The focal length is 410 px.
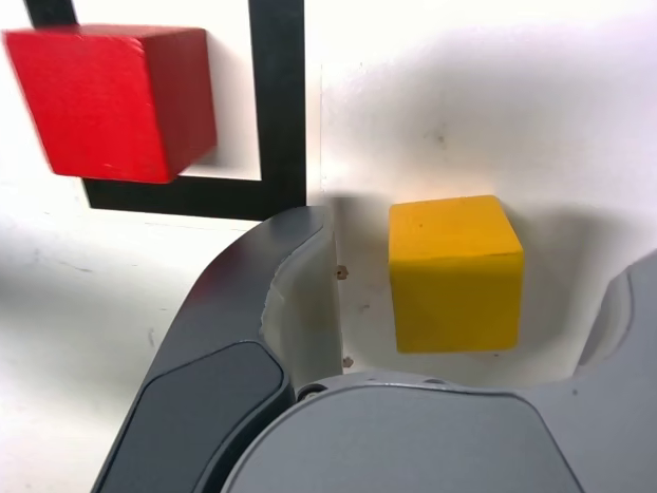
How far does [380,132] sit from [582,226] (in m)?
0.084

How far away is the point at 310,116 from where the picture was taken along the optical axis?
14.8 cm

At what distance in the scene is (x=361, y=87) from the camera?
140mm

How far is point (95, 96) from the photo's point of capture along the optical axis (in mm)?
111

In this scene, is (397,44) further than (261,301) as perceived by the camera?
Yes

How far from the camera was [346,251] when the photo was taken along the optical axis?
0.574 feet

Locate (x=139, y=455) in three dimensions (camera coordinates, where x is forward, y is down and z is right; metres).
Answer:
(0.060, 0.031, -0.028)

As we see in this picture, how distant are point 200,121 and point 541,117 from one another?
0.378ft

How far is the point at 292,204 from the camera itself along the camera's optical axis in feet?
0.547

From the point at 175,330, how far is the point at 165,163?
5.9 centimetres

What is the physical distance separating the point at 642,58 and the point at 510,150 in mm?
44

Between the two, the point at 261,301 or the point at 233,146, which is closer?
the point at 261,301

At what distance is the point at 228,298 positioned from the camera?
0.087m

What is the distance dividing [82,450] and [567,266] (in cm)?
33.0

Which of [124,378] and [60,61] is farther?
[124,378]

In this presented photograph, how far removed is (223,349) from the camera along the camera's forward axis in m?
0.075

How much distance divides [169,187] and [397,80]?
10.0 centimetres

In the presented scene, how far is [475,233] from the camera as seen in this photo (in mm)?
131

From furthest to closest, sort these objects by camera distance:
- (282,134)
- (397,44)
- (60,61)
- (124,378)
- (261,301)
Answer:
(124,378) → (282,134) → (397,44) → (60,61) → (261,301)

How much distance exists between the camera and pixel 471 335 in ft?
0.437

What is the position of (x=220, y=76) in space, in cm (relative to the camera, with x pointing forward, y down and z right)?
(14.5, -6.0, -3.8)

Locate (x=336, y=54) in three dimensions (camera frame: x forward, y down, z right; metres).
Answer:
(0.136, -0.064, 0.003)

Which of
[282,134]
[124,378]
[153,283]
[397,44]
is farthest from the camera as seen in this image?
[124,378]
